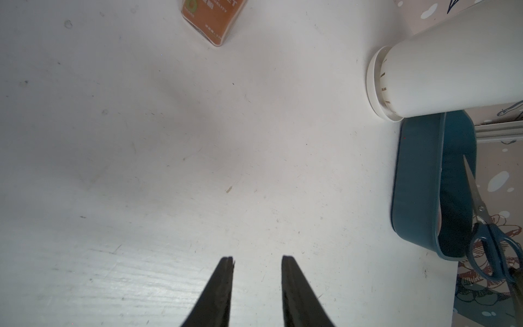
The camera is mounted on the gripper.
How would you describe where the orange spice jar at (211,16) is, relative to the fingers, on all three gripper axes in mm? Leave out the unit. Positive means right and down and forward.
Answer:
-38, -118, 119
